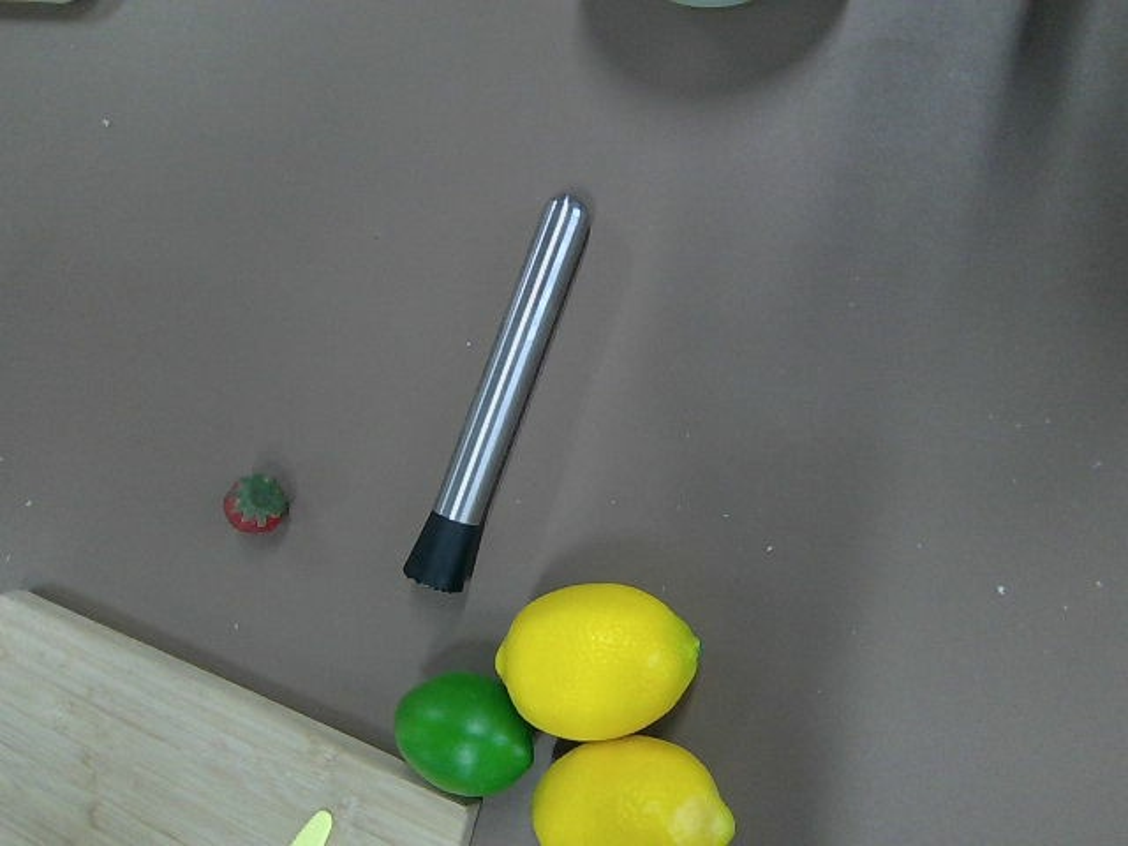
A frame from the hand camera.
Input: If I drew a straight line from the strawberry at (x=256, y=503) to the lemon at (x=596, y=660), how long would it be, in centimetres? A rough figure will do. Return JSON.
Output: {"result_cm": 21}
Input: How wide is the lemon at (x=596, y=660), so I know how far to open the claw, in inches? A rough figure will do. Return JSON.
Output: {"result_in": 3}
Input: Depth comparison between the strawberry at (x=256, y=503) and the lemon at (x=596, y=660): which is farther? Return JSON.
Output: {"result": "strawberry"}
